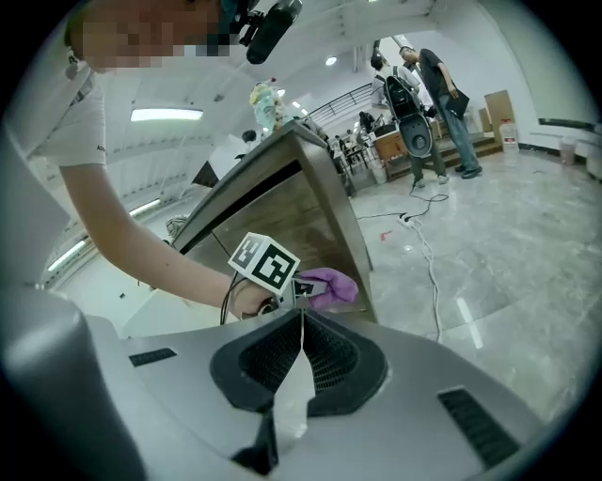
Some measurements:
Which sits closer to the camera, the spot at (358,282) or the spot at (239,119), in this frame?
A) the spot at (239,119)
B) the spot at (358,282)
B
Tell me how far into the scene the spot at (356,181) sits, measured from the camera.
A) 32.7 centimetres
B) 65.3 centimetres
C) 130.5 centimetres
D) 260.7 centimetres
D
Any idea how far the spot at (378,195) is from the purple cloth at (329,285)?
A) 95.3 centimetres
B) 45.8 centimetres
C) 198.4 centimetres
C
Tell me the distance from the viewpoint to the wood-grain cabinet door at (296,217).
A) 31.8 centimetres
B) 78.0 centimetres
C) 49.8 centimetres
A
